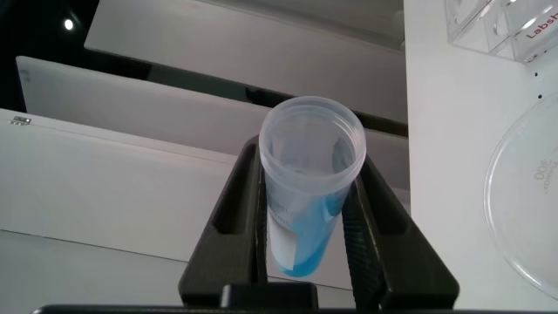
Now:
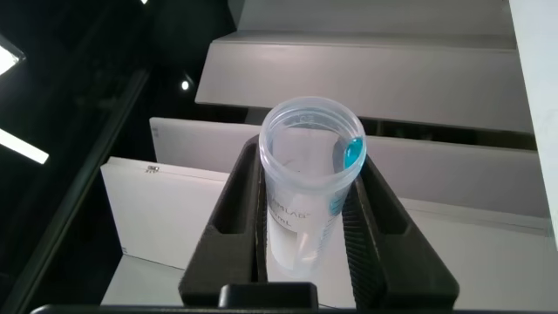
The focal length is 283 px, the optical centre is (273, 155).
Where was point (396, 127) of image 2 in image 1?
hidden
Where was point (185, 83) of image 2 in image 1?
[69, 21]
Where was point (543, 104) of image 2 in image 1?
[420, 95]
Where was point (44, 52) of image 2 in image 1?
out of view
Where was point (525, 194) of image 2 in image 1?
[392, 171]
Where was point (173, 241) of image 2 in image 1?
[49, 208]
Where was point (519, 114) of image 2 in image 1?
[395, 106]
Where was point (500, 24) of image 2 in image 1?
[391, 27]
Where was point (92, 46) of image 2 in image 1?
out of view
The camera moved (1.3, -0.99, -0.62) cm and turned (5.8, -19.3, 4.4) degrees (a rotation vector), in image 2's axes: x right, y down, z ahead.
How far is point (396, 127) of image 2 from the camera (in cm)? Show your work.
In image 1: hidden, so can't triangulate
Depth ≈ 142.3 cm
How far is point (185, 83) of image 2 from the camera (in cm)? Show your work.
In image 1: (69, 21)
Lens distortion: small
Corrected for the turn = (69, 21) rotated by (-5.8, 19.3, -4.4) degrees = (187, 82)
Disparity in x = 187 - 185 = 2 px, too small to triangulate
Depth ≈ 266.0 cm
